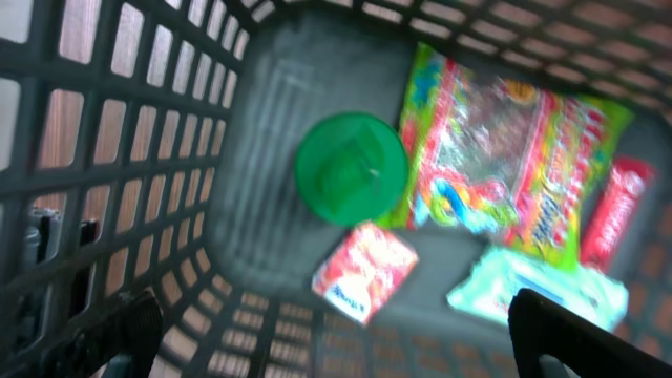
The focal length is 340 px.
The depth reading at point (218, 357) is 203 mm.
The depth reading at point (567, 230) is 259 mm.
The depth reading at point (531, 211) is 252 mm.
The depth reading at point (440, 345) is 279 mm.
